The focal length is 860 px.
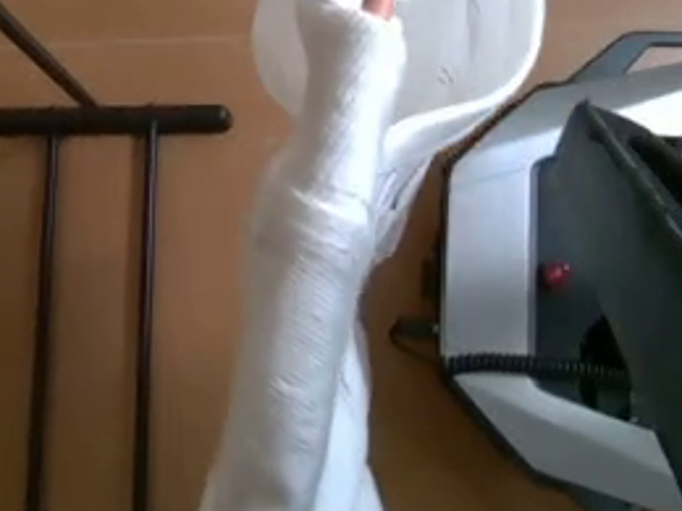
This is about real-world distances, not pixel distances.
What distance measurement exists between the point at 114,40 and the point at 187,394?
58.0 cm

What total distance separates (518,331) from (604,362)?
0.09m

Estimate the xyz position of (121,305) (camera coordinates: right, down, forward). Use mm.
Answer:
(-340, 78, 1289)

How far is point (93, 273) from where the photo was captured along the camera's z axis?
1296mm

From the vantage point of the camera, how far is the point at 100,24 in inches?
52.65

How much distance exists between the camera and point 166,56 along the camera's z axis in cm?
132.7

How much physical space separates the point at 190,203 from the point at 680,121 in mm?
669

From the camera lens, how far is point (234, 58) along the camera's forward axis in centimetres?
131.9

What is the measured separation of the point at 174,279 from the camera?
1287 mm

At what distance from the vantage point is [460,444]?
4.012ft

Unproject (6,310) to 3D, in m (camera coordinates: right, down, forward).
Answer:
(-0.529, 0.090, 1.288)

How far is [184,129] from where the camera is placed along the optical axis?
1.31m

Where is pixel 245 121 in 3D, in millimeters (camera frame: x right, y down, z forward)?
(-152, -208, 1309)

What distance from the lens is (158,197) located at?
1301 mm

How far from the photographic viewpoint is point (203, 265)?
1.29 metres
